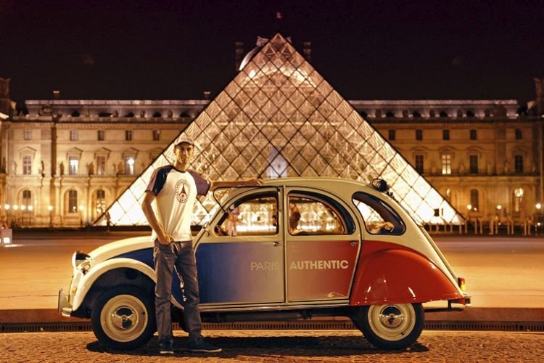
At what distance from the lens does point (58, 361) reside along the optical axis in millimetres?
4457

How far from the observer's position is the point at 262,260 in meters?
4.89

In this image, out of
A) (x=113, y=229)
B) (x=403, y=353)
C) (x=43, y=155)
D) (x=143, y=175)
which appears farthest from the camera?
(x=43, y=155)

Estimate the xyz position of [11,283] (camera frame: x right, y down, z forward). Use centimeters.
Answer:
(-337, 132, 916)

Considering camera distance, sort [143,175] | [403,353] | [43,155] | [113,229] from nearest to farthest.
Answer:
[403,353] → [143,175] → [113,229] → [43,155]

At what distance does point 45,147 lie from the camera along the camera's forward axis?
55.1 metres

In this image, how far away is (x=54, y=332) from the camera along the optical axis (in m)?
5.81

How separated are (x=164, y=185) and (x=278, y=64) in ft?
74.0

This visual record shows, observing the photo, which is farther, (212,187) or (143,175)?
(143,175)

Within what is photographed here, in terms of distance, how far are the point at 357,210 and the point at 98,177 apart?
52.9 m

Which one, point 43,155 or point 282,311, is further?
point 43,155

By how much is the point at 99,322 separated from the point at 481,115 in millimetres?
58500

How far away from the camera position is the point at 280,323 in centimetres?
611

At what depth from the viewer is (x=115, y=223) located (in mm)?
26078

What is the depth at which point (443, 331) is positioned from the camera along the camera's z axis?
589 centimetres

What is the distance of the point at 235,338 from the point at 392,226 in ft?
4.90

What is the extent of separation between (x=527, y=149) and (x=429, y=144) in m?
7.71

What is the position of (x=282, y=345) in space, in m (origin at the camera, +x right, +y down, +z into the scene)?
(0.08, 1.18, 5.09)

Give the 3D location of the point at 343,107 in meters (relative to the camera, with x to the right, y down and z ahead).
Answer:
(2.61, -2.71, 25.77)

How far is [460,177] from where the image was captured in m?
56.4

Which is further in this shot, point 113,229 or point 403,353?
point 113,229

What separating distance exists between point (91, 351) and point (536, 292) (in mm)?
5156

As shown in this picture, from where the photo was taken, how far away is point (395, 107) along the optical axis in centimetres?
6084
